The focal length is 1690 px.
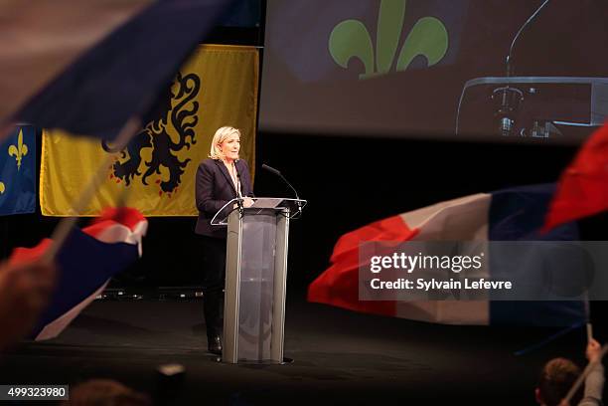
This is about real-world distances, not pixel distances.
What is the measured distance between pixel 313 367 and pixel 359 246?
552 cm

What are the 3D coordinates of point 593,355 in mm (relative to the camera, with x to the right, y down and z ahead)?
(834, 439, 4856)

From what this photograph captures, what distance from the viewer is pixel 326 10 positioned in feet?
48.3

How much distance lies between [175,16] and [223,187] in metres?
7.22

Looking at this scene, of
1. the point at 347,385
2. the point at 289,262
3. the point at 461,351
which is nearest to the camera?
the point at 347,385

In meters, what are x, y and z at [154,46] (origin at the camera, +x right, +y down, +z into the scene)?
(-0.39, -0.40, 4.34)

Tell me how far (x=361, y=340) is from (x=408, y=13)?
2880mm

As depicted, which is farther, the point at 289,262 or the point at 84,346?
the point at 289,262

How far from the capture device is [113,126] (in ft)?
13.8

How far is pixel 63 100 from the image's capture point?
4273 millimetres

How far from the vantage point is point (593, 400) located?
5.61 metres

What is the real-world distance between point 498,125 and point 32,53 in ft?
33.5

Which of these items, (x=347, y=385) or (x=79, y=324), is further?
(x=79, y=324)

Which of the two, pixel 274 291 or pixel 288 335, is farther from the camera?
pixel 288 335

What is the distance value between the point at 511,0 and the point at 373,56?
130 centimetres

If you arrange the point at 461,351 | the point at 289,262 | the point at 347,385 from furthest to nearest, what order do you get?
the point at 289,262 > the point at 461,351 > the point at 347,385

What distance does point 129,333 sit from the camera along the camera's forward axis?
13.7 metres

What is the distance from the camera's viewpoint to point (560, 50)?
562 inches

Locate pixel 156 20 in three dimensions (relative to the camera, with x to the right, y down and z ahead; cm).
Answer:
(-38, -47, 437)

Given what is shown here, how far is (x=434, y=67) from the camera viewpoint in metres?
14.6

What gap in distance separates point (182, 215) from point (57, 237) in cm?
1246

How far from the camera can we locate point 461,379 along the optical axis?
1130 centimetres

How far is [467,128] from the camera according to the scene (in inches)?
567
